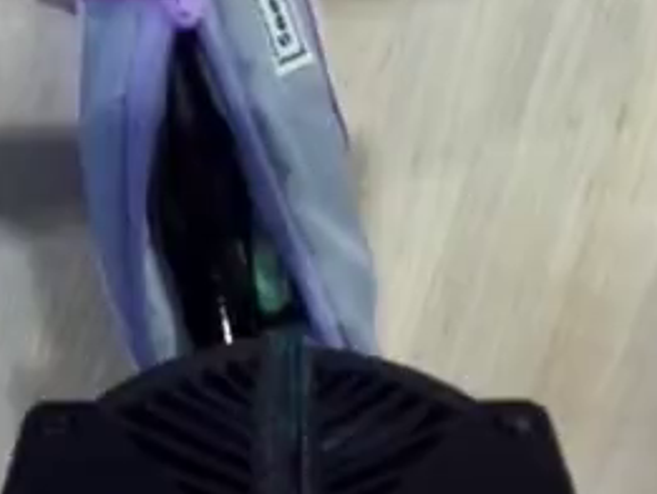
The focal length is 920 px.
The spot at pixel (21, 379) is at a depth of 32.6 centimetres.
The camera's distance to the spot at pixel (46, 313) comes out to 32.5 centimetres.
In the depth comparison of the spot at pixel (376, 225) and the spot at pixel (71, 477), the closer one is the spot at pixel (71, 477).
